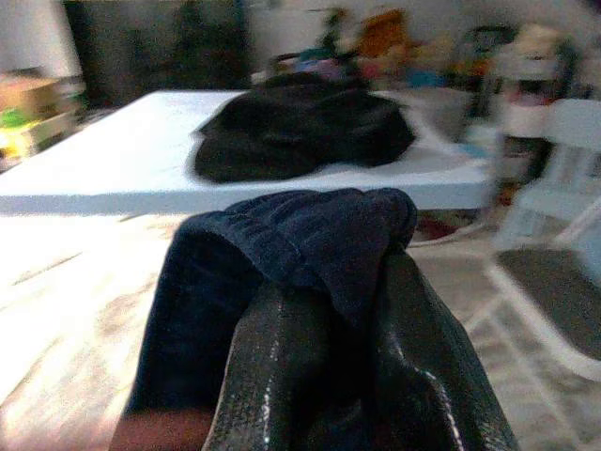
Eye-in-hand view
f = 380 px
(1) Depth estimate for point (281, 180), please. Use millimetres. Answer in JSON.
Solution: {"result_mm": 566}
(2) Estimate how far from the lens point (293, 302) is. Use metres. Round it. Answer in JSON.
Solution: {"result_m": 0.06}
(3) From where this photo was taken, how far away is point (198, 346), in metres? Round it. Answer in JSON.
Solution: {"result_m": 0.11}
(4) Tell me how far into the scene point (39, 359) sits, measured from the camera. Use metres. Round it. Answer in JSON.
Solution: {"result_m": 1.19}
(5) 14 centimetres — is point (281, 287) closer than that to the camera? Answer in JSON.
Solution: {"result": true}
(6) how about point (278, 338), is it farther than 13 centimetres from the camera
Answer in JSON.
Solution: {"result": false}
